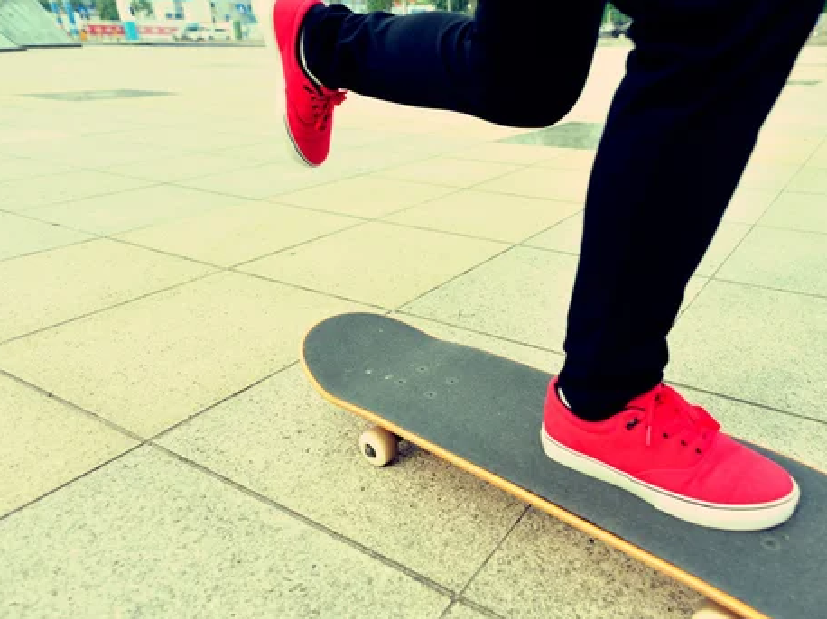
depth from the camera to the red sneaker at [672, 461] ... 775 mm
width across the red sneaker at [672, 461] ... 111 mm
